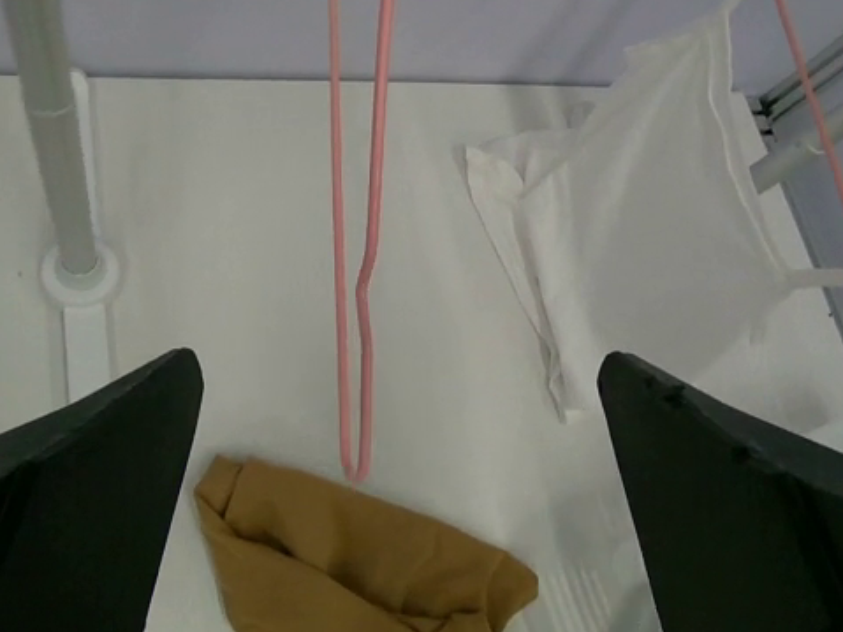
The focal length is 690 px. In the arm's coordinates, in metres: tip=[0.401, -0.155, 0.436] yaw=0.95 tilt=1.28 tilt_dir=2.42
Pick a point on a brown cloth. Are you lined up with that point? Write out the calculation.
Brown cloth: pixel (354, 594)
Spot straight below the gripper: (239, 500)
Error right in the picture ~ 0.087 m
Error up in the picture ~ -0.062 m
Picture right, in the arm's axes = (cos(yaw), sin(yaw)) = (cos(0.95), sin(0.95)) = (0.582, 0.813)
Picture up, in the arm's axes = (-sin(yaw), cos(yaw)) = (-0.813, 0.582)
Move = error right * picture right + error up * picture up = 0.087 * (0.582, 0.813) + (-0.062) * (-0.813, 0.582) = (0.101, 0.035) m
Target = tip + move = (0.401, -0.155) + (0.101, 0.035) = (0.502, -0.120) m
Length of the move = sqrt(0.101**2 + 0.035**2) = 0.107 m
Lined up (within 0.02 m)? 0.107 >= 0.02, so no
